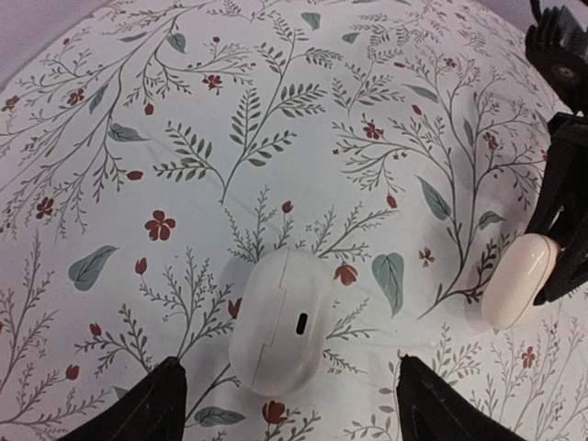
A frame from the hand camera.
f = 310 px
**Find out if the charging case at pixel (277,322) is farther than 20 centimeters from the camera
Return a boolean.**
false

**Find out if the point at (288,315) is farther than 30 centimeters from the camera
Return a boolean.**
false

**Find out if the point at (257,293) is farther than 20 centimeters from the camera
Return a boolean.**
false

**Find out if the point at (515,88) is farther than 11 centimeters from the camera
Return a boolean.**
true

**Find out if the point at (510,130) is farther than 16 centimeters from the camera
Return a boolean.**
true

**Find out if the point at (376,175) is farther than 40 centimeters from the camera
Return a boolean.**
false

